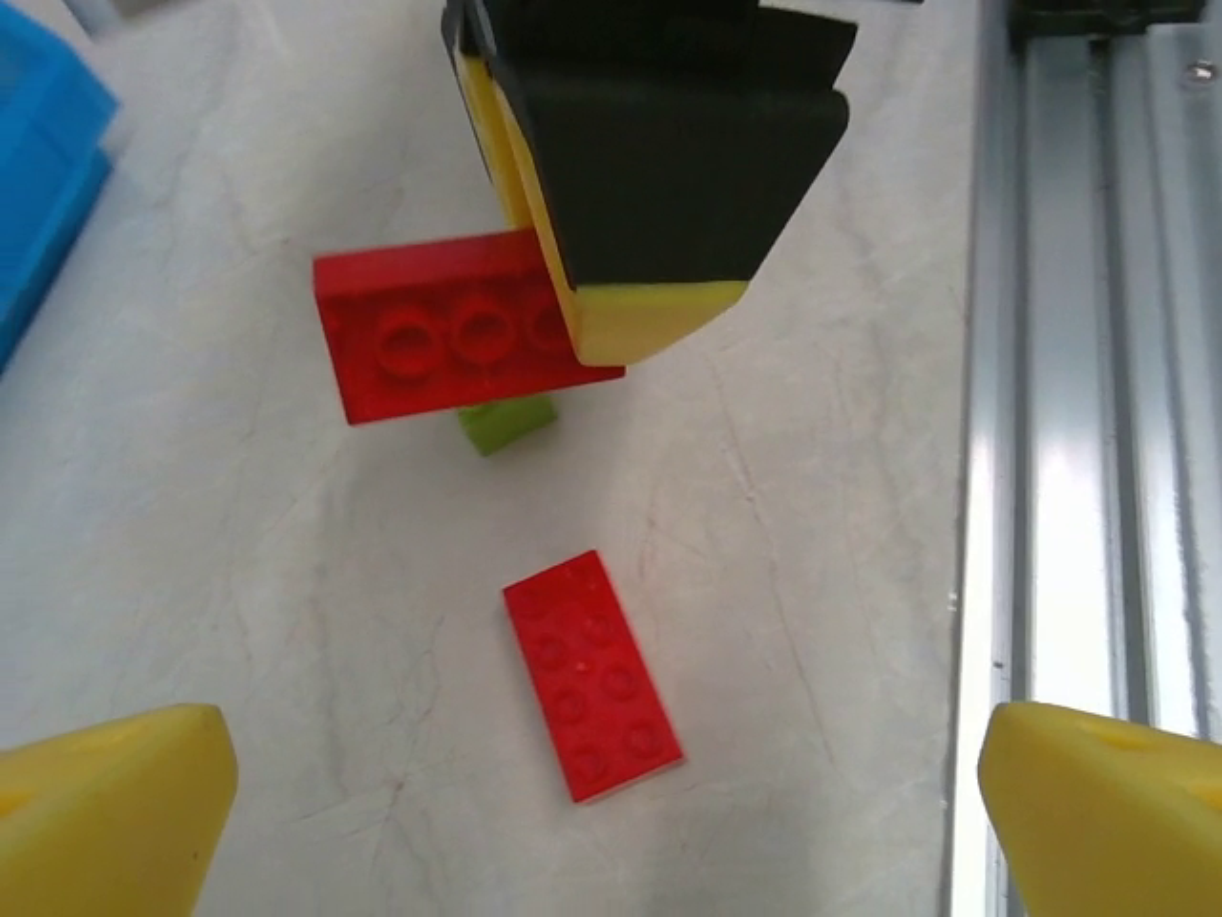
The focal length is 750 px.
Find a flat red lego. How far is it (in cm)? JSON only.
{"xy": [592, 673], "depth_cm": 20.8}
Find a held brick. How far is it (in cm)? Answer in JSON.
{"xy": [449, 344], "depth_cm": 15.6}
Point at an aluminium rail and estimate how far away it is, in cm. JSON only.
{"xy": [1089, 383], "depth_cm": 24.0}
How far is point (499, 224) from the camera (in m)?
0.313
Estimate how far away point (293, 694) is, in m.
0.240
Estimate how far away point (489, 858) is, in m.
0.209
